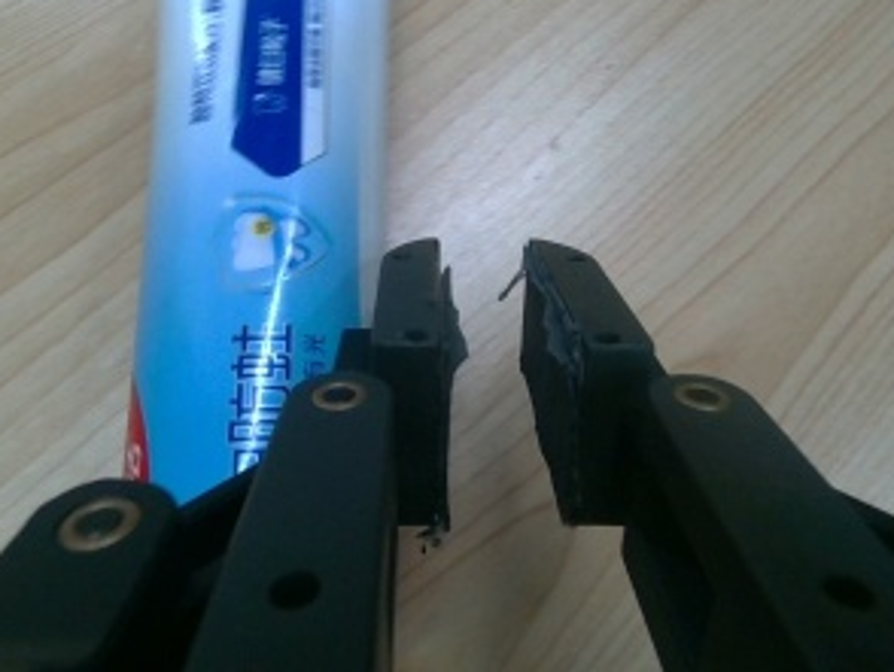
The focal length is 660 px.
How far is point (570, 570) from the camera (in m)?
0.12
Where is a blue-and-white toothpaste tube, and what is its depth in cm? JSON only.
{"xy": [259, 269], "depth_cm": 9.9}
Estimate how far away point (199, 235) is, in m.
0.09
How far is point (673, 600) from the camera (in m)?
0.07
